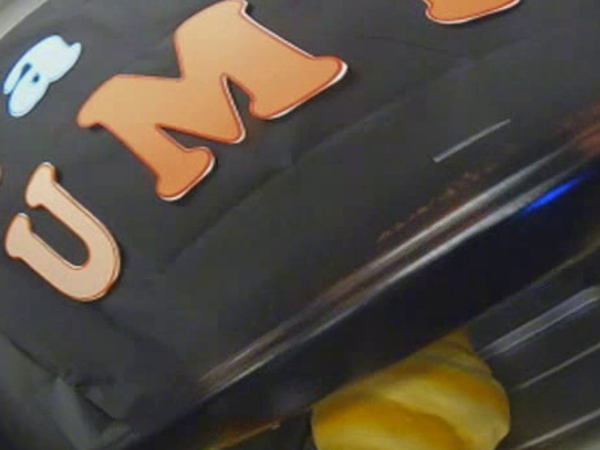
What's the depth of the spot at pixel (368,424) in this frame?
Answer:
Close to 116 millimeters.
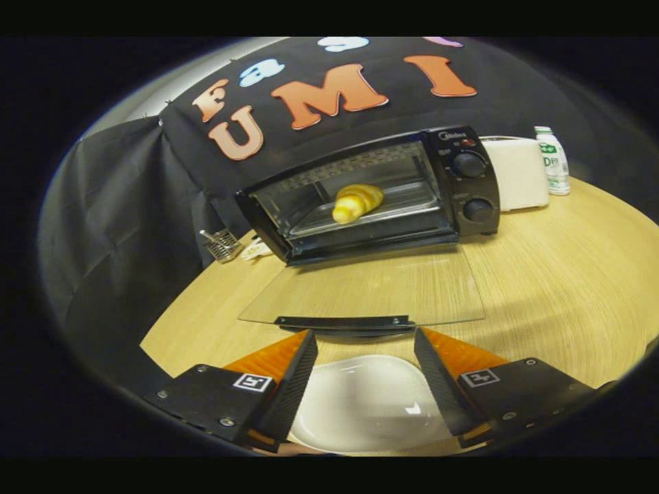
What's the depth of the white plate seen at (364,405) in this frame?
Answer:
Close to 149 millimeters.
